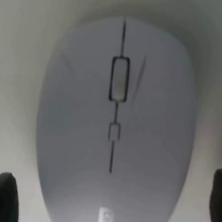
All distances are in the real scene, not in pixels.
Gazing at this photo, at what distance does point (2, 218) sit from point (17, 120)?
0.048 m

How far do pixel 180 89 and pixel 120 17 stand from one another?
0.119ft

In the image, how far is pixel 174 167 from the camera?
113 millimetres

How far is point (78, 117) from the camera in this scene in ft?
0.370

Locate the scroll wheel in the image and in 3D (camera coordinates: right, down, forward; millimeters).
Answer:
(119,78), at (3, -12, 112)

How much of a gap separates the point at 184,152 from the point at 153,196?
20 mm

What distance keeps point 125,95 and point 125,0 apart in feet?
0.139

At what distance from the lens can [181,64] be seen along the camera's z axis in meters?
0.116

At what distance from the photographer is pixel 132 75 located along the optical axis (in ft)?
0.367

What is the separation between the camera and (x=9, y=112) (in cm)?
13.9

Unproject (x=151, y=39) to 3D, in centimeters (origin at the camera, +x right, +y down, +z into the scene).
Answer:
(1.5, -2.7, 11.4)

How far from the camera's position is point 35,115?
0.139 m

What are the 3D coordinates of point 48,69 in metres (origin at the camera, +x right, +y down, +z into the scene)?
(-0.026, -0.017, 0.122)

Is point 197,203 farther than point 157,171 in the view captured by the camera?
Yes

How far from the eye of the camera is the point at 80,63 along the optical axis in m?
0.114

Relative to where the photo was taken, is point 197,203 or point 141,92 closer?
point 141,92

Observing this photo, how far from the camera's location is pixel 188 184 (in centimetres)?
14.1
